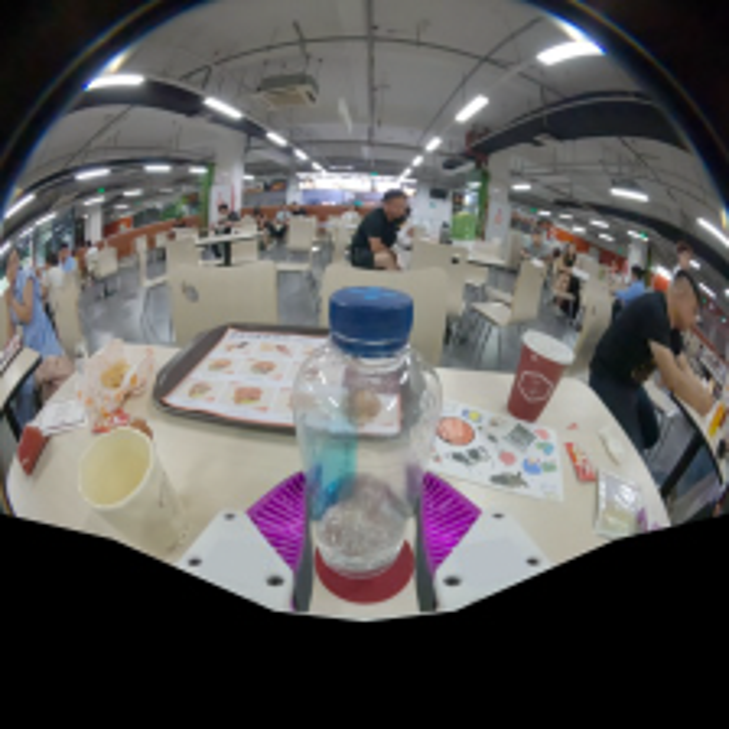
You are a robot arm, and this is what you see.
i need the depth for the spot at (317,177)
Use a full sentence.

From the lens, the spot at (317,177) is about 21.2 ft away.

How far does the camera sit from the spot at (499,405)? Use a full sentence.

The spot at (499,405) sits 1.4 ft from the camera.

Does the spot at (343,206) appear closer to the camera than the spot at (320,125) in this picture? Reply YES or NO.

NO

